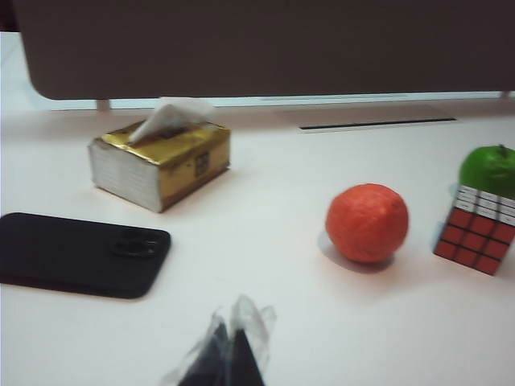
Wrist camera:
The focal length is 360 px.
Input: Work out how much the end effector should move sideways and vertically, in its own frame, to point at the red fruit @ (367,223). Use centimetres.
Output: Move 9.5 cm right and 9.2 cm down.
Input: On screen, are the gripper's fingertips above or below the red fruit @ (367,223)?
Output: The gripper's fingertips appear below the red fruit @ (367,223) in the image.
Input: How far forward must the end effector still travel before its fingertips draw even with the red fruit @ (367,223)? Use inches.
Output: 7.7 in forward.
